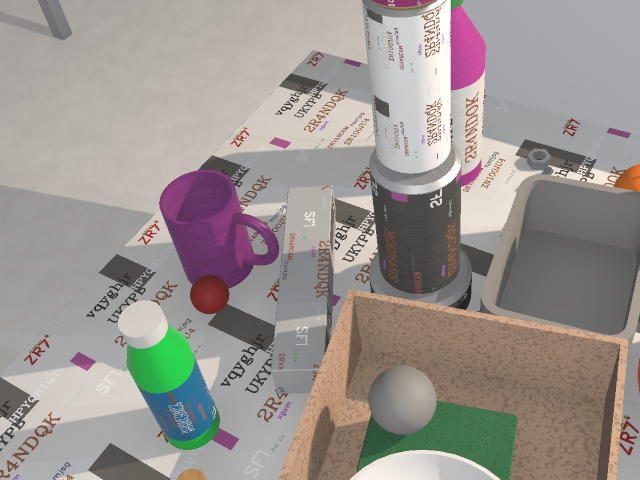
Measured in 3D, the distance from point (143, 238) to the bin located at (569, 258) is 396 mm.
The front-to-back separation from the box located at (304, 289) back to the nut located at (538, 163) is 101 mm.
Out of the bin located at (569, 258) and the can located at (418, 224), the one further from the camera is the bin.
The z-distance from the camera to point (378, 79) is 501 mm.
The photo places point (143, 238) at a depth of 767 mm.
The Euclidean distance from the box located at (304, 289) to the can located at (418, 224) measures 130 mm.
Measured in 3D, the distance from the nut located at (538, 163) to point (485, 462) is 334 mm.
